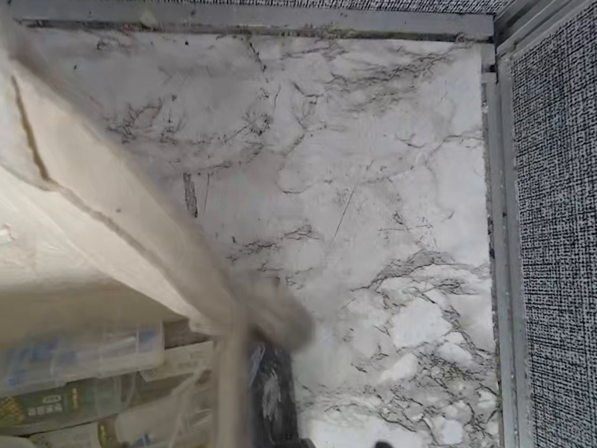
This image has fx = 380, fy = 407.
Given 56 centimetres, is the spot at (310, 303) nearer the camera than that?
yes

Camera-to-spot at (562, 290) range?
about 39.1 centimetres

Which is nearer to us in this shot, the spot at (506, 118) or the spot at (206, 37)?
the spot at (206, 37)

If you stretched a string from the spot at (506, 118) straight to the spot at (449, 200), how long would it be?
about 11.5 centimetres

